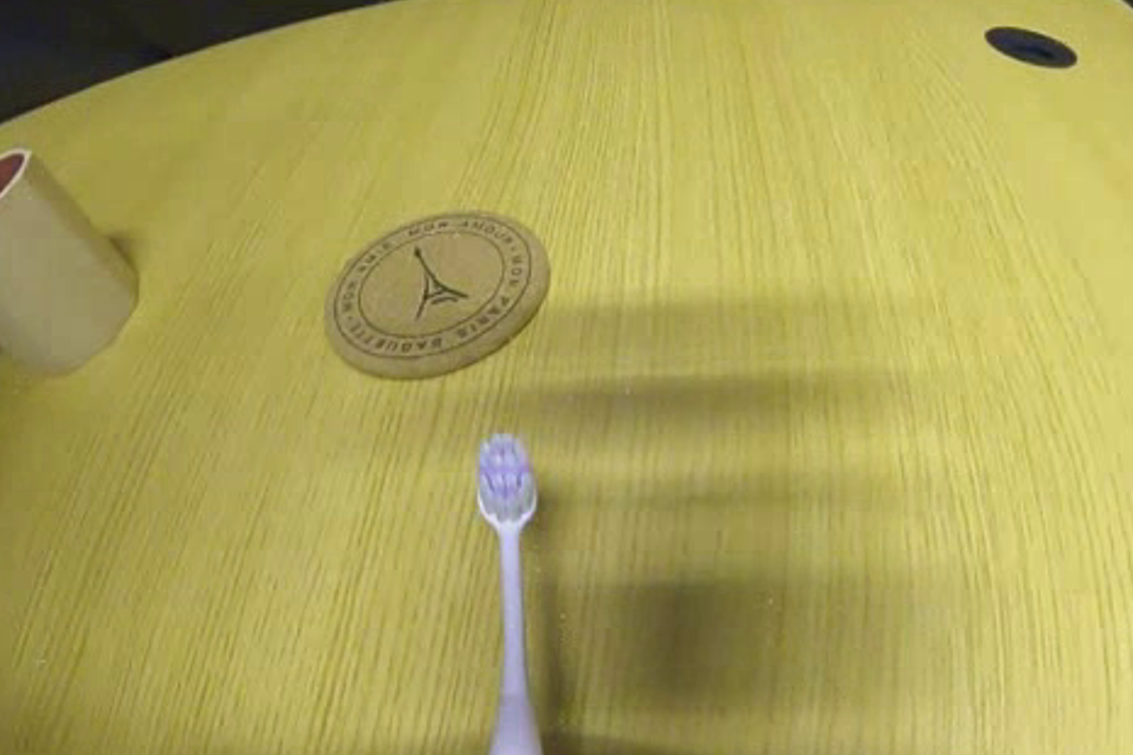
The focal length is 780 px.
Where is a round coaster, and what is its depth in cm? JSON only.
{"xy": [442, 286], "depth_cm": 30.1}
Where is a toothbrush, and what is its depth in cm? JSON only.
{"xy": [508, 473], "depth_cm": 19.5}
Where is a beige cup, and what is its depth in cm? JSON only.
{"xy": [8, 254], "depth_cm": 28.8}
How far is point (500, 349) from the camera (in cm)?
27.9
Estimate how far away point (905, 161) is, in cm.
27.5
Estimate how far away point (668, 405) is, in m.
0.247
